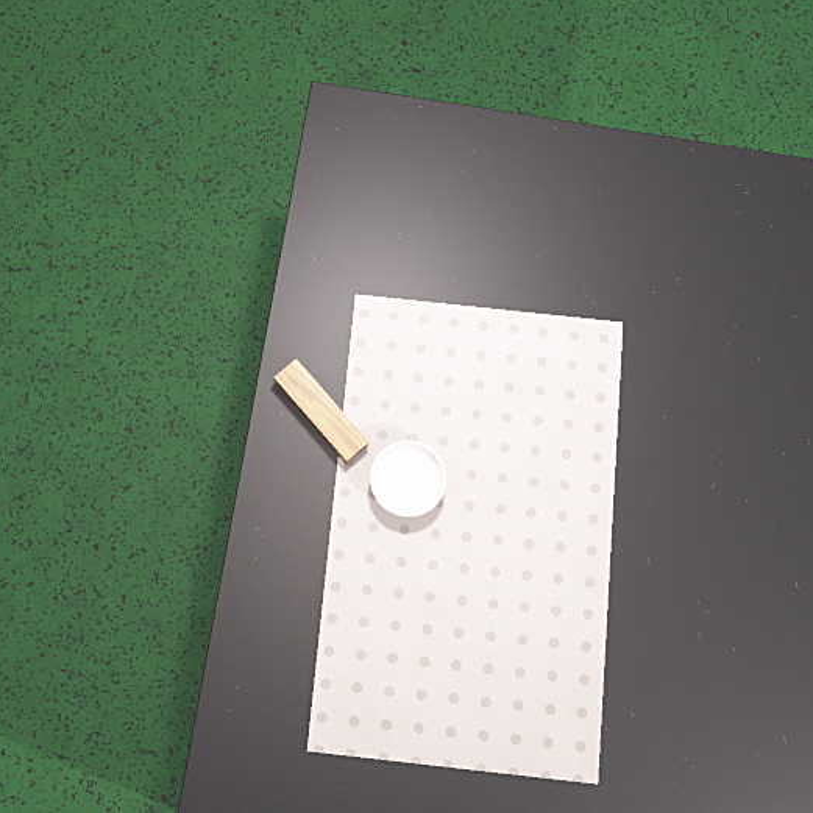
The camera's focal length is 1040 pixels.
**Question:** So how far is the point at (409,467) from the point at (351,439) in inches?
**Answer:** 2.9

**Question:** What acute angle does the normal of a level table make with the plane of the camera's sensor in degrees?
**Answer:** 79

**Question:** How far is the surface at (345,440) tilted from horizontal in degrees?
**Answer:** 1

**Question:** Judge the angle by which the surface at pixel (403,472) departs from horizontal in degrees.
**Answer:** 1

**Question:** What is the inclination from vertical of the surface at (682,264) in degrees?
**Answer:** 90

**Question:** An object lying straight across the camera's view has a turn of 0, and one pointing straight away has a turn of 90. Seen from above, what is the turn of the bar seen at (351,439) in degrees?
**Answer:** 49

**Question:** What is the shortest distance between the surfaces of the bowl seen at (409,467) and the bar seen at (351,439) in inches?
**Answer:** 0.7

